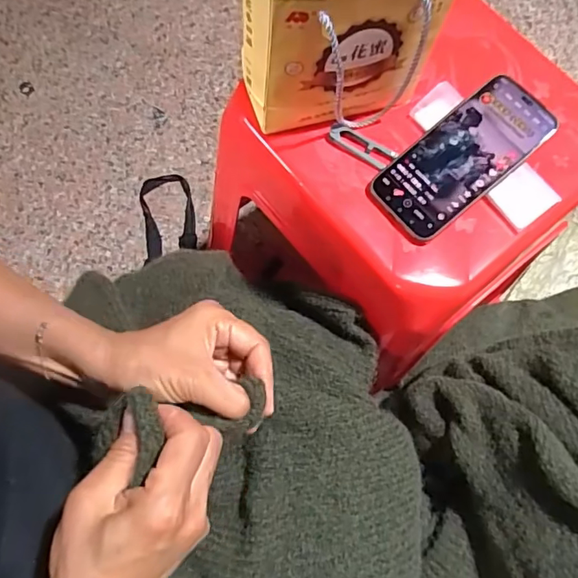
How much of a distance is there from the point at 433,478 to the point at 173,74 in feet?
2.941

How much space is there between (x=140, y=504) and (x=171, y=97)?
928mm

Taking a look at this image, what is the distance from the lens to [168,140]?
3.321 ft

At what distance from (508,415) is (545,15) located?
1.029m

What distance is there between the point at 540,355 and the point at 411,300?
24.3 centimetres

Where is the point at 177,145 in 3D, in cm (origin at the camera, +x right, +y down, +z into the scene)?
(-21.7, -28.1, 101.1)

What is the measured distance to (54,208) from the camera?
3.122 feet

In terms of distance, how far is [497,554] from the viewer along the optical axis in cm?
55.0

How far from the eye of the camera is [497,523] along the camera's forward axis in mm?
542

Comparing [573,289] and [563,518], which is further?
[573,289]

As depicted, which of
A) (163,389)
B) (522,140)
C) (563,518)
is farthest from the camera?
(563,518)

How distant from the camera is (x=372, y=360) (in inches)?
19.68

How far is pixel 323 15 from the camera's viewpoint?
35.4 cm

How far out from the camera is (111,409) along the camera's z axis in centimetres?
32.8

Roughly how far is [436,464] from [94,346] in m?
0.454

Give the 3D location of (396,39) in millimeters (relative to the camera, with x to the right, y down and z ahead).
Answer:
(84, -195, 404)

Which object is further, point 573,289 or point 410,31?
point 573,289

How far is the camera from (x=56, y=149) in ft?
3.233

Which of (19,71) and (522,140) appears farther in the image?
(19,71)

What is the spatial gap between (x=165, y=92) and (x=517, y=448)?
89.9cm

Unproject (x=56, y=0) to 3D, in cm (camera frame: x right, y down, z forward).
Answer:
(-48.6, -60.2, 107.9)

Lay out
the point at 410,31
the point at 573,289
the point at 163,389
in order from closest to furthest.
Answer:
the point at 163,389, the point at 410,31, the point at 573,289

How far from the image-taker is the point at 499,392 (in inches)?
22.48
